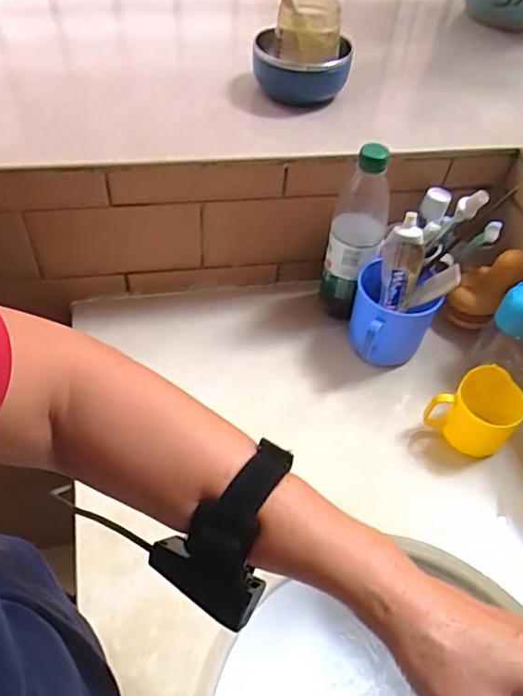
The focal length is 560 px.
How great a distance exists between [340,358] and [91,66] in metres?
0.58

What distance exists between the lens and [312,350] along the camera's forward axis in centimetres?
71.1

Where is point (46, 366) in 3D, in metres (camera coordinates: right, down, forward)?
(-0.114, 0.011, 0.299)

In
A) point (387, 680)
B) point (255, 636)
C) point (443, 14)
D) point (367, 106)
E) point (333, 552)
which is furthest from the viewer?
point (443, 14)

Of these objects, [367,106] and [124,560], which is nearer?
[124,560]

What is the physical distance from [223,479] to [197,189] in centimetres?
43.3

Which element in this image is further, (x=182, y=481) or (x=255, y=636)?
(x=255, y=636)

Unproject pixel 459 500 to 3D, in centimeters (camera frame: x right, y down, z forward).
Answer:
(21.3, 16.6, 59.8)

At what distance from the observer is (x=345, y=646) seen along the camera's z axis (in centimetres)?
60.2

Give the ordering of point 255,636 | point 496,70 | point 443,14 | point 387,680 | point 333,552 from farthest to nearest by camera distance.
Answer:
point 443,14 > point 496,70 > point 387,680 > point 255,636 > point 333,552

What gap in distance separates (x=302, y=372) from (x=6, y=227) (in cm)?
37.6

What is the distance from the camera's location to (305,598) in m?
0.58

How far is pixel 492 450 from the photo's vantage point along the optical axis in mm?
599

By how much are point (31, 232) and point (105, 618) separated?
42.5 centimetres

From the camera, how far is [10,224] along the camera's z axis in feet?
2.10

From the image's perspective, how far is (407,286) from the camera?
0.66m

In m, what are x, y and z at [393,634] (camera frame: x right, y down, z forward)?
(0.067, 0.147, 0.278)

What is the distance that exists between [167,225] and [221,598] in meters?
0.47

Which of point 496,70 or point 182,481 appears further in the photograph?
point 496,70

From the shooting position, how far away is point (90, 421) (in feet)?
0.98

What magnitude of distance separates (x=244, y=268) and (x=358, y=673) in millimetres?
502

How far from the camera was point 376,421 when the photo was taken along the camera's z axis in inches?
25.28

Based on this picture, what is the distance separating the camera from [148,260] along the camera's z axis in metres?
0.72
